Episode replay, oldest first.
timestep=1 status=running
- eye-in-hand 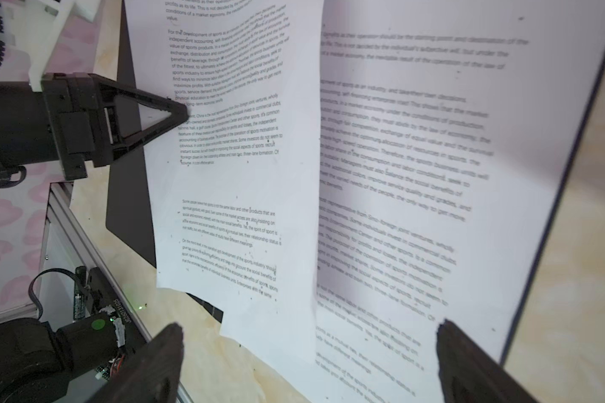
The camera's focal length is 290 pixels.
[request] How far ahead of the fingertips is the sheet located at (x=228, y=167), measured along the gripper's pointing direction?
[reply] 17.2 cm.
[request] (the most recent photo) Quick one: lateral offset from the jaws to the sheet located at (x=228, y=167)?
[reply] Left: 6.8 cm.
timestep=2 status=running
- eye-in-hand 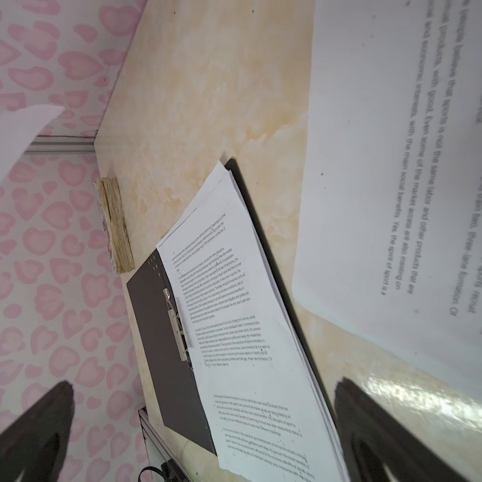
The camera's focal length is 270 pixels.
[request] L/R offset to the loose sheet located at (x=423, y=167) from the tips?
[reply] Right: 11.5 cm.
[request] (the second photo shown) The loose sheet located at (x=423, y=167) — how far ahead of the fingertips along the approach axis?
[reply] 7.6 cm.
